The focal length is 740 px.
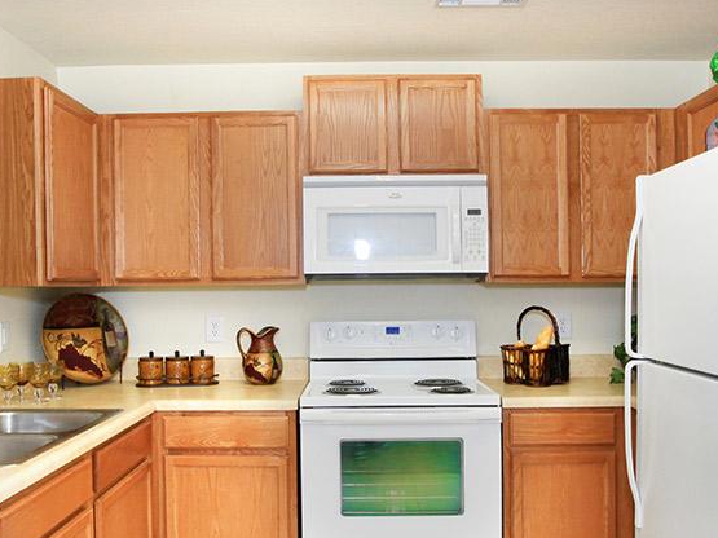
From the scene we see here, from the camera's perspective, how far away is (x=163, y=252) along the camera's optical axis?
320 cm

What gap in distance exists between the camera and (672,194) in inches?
76.7

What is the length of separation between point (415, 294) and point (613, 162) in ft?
3.38

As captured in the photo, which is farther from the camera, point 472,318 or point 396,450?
point 472,318

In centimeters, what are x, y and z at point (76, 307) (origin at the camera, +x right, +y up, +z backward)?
(-128, -18, -335)

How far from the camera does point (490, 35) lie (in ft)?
10.4

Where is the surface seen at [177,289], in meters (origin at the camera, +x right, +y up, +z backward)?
(-0.83, -0.10, -3.41)

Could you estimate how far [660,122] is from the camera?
3.20 meters

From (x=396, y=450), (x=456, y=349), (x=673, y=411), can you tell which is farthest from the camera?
(x=456, y=349)

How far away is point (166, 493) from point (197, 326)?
3.02ft

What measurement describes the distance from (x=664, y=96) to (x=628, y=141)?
1.71ft

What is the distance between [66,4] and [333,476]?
2019 millimetres

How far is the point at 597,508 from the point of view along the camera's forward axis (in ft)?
9.14

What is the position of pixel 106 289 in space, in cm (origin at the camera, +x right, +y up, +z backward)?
(-118, -10, -346)

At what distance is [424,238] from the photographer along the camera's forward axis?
308 centimetres

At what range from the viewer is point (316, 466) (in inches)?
107

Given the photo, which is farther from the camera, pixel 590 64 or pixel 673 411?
pixel 590 64

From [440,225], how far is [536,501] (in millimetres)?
1170

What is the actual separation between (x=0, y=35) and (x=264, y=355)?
1.66 metres

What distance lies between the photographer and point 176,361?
129 inches

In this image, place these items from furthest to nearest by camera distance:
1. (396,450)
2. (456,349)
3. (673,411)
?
(456,349), (396,450), (673,411)

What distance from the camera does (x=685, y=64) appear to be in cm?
356
